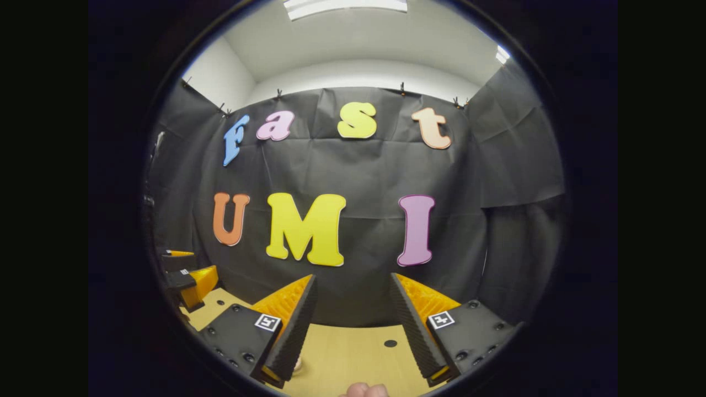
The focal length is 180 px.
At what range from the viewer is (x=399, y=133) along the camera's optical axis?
2.468 feet

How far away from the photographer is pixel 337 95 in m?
0.783

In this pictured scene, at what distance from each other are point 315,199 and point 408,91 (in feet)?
2.863

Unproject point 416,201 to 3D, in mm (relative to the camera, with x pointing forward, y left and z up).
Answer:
(708, -272, 65)

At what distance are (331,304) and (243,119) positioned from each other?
51.91 inches

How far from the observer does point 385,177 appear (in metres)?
0.728

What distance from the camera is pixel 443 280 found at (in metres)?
0.711

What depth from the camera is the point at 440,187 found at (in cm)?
71.2

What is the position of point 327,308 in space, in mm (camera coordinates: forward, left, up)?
(713, 99, -478)

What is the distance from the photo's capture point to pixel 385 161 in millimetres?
737

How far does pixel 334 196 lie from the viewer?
0.733m

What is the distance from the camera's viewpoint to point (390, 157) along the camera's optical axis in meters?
0.738

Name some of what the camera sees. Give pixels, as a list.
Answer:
- bare tabletop [353, 353]

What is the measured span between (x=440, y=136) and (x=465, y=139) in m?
0.178

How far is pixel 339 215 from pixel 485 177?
2.655 feet
